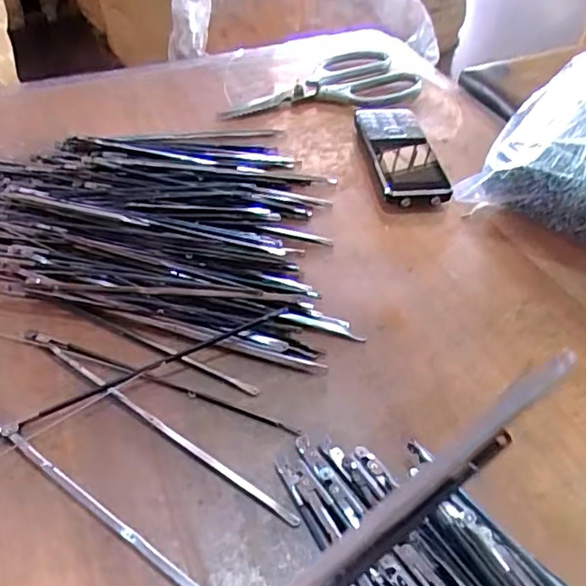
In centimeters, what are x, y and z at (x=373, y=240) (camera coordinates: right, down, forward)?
(5.8, -3.8, 42.5)

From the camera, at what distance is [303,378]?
1.099 feet

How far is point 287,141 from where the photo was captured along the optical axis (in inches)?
19.54

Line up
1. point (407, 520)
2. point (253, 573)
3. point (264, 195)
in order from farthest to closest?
1. point (264, 195)
2. point (253, 573)
3. point (407, 520)

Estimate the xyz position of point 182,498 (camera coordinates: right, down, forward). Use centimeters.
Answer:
(-5.3, 9.9, 28.1)

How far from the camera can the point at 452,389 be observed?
0.332m

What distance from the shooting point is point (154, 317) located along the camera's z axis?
35.0cm

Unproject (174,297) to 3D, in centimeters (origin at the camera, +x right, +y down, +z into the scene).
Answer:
(-7.1, 0.3, 35.4)

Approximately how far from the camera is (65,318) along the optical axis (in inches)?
13.89

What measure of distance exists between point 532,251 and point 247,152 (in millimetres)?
233

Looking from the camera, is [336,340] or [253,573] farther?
[336,340]

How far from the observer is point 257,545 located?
0.270 metres

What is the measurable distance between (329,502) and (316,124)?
0.351 m

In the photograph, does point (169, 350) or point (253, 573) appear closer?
point (253, 573)

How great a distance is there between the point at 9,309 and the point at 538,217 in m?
0.371

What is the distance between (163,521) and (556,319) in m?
0.263

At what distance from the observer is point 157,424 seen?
30.3 cm

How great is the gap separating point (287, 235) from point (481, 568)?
0.242m

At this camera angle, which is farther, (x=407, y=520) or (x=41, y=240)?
(x=41, y=240)

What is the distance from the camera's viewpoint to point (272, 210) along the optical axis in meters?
0.422

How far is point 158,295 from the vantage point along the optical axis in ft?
1.165

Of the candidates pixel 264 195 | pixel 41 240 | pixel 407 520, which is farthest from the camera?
pixel 264 195

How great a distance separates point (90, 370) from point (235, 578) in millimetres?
140
